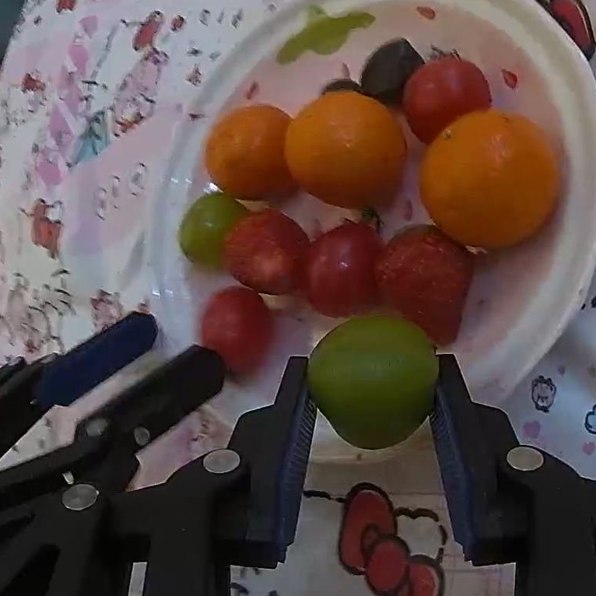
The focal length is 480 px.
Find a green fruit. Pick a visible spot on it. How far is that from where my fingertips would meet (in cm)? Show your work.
Where the fingertips would meet: pixel (372, 381), depth ≈ 12.9 cm
Green fruit: pixel (372, 381), depth ≈ 10.4 cm
Ahead = object depth - fingertip depth = 10.4 - 12.9 = -2.5 cm
Right of the fingertips ≈ 0.0 cm
Down from the fingertips ≈ -0.7 cm
Distance = sqrt(ahead^2 + right^2 + down^2) = sqrt((-2.5)^2 + 0.0^2 + (-0.7)^2) = 2.6 cm
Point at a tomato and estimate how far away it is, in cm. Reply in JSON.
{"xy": [235, 327], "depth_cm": 17.4}
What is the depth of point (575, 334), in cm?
12.9
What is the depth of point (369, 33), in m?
0.199
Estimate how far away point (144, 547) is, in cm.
6.1
